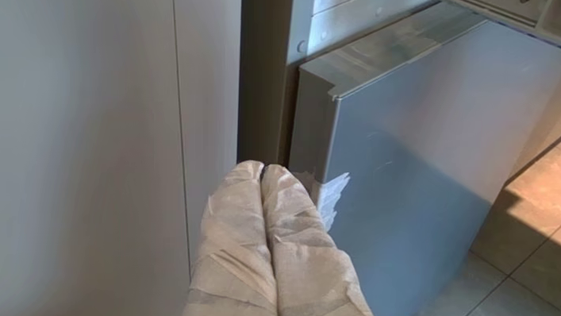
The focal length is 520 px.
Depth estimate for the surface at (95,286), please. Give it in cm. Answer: ~43.3 cm
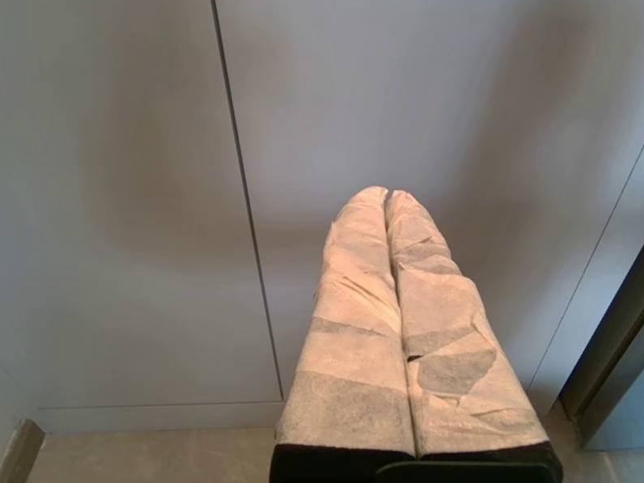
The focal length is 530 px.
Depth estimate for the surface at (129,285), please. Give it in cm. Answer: ~69.2 cm
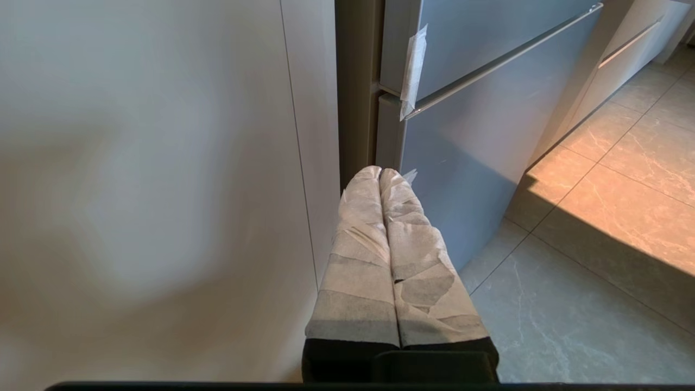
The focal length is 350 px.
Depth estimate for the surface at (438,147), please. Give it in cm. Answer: ~51.2 cm
